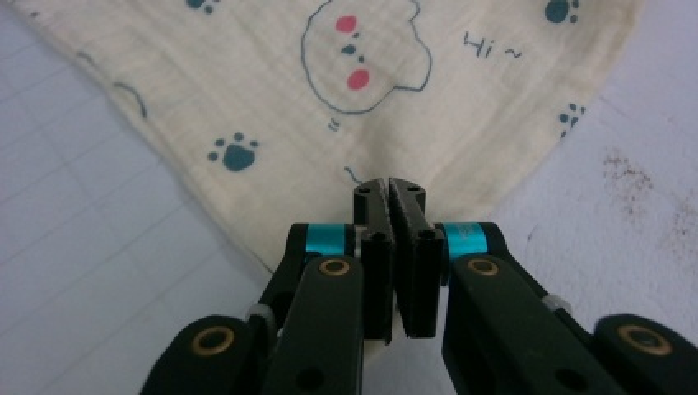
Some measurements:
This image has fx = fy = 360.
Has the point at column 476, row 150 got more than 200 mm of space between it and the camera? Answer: no
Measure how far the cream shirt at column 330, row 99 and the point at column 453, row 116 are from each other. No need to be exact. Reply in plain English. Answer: The segment joining the cream shirt at column 330, row 99 and the point at column 453, row 116 has a length of 46 mm.
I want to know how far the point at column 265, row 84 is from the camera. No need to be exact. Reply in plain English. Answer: The camera depth at the point at column 265, row 84 is 136 mm.
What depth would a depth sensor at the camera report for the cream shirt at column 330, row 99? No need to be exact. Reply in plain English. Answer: The cream shirt at column 330, row 99 is at a depth of 134 mm.
